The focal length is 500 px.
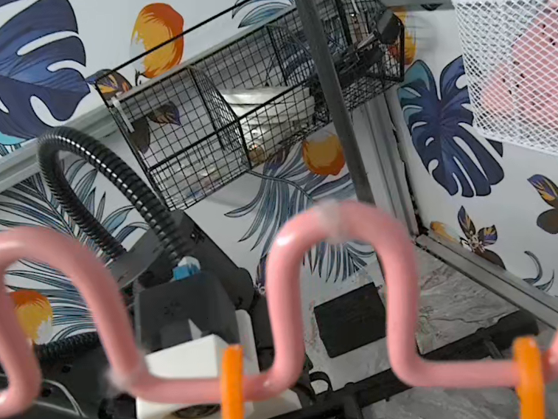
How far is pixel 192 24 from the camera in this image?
714mm

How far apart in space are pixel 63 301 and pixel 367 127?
543 mm

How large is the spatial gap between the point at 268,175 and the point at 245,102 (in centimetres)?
21.2

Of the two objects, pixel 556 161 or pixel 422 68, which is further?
pixel 422 68

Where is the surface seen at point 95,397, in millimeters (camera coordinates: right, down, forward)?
(-117, 114, 315)

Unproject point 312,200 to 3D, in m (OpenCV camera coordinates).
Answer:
(0.059, -0.010, 0.858)

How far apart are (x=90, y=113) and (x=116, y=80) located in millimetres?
53

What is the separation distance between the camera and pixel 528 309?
2.117 ft

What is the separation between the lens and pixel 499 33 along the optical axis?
14.70 inches

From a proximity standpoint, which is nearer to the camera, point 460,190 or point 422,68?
point 422,68

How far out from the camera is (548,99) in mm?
346

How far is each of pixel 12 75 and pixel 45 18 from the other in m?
0.076

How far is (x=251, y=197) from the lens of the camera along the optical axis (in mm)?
820

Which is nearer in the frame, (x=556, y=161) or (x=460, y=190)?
(x=556, y=161)

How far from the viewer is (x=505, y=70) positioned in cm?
38.1

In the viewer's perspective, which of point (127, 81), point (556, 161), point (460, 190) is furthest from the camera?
point (460, 190)

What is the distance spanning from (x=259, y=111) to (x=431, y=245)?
0.422 metres

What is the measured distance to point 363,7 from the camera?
0.694 metres

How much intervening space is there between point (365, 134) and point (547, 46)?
500 mm

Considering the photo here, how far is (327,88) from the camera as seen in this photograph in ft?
1.542

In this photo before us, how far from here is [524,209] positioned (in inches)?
25.48

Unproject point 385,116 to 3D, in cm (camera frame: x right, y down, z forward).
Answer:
(18.0, -13.8, 83.6)

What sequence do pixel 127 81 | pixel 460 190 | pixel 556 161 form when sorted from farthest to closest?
pixel 460 190 > pixel 127 81 > pixel 556 161
